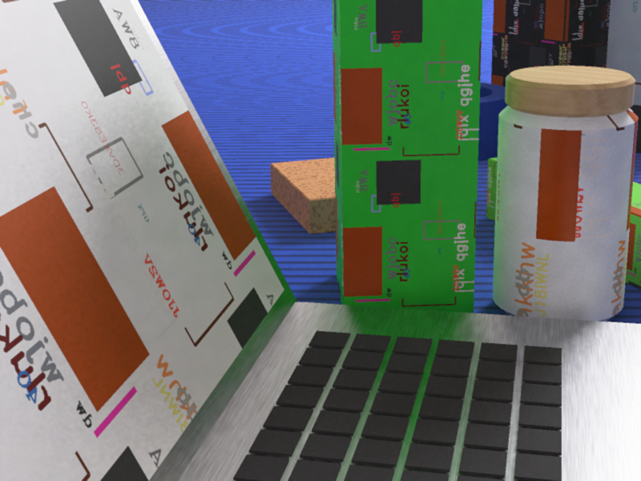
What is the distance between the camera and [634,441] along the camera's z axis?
373 mm

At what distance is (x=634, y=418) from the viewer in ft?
1.276

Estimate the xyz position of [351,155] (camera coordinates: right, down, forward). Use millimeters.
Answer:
(15, -41, 489)

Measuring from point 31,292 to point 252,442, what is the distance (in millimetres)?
105

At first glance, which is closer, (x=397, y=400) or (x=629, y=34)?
(x=397, y=400)

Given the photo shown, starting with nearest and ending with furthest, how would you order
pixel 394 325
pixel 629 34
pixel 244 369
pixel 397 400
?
pixel 397 400 < pixel 244 369 < pixel 394 325 < pixel 629 34

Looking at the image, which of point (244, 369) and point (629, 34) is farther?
point (629, 34)

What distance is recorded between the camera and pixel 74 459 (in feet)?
1.008

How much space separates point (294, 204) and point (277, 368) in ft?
0.844

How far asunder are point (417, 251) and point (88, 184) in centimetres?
18.8

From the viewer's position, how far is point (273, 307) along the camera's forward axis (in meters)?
0.484

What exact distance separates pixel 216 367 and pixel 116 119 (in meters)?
0.109

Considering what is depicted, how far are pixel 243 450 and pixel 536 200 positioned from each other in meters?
0.194

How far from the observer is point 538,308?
49.4 cm

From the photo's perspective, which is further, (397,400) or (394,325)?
(394,325)

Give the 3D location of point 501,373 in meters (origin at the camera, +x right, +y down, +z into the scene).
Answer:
(0.076, 0.056, 0.426)

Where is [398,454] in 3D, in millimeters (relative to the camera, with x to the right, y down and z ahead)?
(28, 77, 366)

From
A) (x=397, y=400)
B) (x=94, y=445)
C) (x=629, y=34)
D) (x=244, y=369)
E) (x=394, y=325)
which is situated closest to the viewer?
(x=94, y=445)

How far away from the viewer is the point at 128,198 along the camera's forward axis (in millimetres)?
399

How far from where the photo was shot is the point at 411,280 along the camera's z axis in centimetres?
51.0

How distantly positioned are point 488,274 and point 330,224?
0.398 ft

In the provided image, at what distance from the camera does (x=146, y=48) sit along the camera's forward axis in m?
0.469

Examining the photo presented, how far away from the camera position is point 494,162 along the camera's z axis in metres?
0.661
